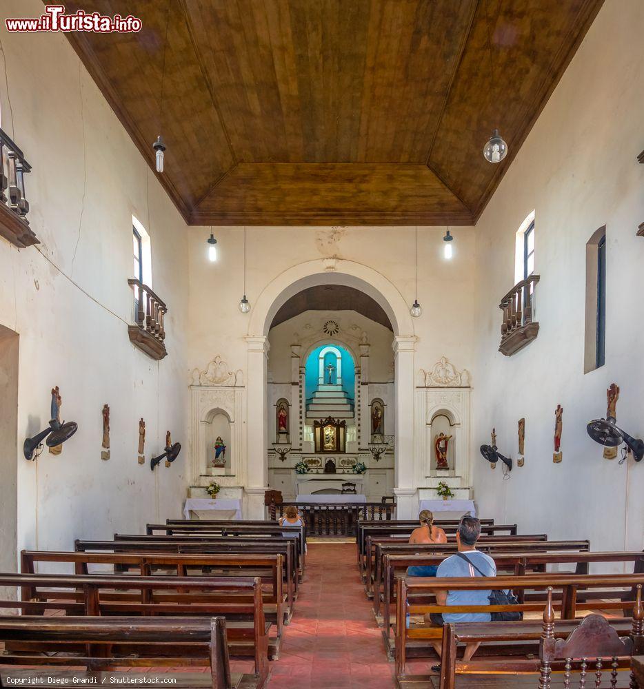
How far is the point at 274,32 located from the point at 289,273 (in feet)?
22.3

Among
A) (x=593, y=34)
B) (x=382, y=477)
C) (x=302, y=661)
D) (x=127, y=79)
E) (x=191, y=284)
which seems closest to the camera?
(x=302, y=661)

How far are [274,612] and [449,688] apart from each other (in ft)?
9.68

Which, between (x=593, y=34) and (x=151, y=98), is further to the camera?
(x=151, y=98)

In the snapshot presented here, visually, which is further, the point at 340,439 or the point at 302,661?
the point at 340,439

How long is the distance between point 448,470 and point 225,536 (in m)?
7.66

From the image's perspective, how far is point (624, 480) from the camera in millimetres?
7398

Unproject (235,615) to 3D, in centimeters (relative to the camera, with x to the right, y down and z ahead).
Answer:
(-78, 245, 615)

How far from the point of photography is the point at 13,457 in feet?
23.8

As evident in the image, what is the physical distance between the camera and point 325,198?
51.8 ft

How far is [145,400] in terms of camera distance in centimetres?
1238

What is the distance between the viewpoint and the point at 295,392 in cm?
2488

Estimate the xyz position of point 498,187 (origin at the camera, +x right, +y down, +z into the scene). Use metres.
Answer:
(3.61, -3.21, 13.98)

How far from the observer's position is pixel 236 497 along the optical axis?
1580 cm

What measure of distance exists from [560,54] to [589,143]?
5.94 feet

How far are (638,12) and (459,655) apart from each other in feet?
22.4

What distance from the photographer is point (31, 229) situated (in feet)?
24.2

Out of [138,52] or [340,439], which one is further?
[340,439]

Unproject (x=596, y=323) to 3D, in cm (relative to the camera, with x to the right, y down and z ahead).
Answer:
(352, -27, 873)

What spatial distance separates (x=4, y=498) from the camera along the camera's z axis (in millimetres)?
7293

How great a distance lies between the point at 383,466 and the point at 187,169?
1386 cm

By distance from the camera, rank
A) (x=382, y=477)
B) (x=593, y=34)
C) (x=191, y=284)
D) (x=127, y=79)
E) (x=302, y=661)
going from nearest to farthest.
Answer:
(x=302, y=661), (x=593, y=34), (x=127, y=79), (x=191, y=284), (x=382, y=477)

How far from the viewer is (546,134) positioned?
10.7 m
